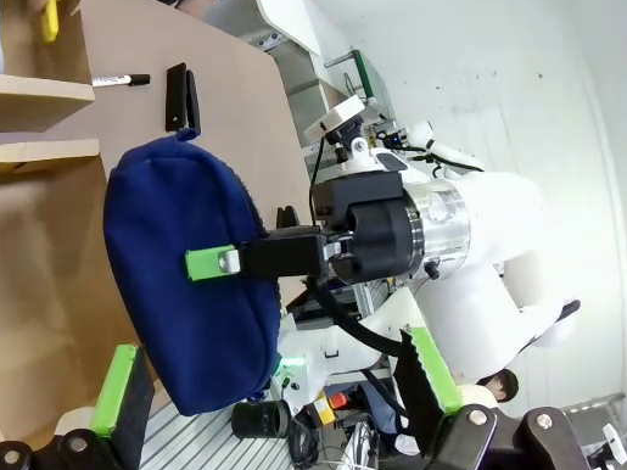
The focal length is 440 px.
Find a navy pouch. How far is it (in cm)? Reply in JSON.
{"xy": [175, 200], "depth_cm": 32.1}
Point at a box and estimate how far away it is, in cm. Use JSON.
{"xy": [44, 84], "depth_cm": 34.2}
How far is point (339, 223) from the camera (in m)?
0.346
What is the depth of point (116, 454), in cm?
9.6
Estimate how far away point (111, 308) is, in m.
0.425
